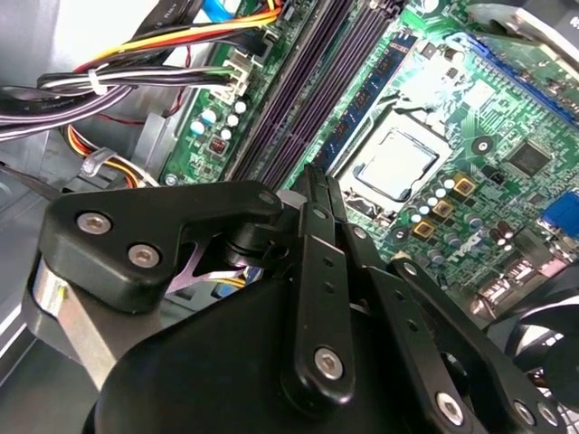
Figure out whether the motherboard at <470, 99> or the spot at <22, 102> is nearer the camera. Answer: The spot at <22, 102> is closer.
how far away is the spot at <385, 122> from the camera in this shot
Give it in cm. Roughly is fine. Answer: Estimated at 20 cm.
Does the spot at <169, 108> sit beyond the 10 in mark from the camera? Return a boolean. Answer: false
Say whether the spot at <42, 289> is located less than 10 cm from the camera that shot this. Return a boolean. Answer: true
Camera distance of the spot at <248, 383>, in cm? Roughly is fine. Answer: The depth is 6 cm.
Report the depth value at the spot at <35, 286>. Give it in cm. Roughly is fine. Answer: The spot at <35, 286> sits about 8 cm away.
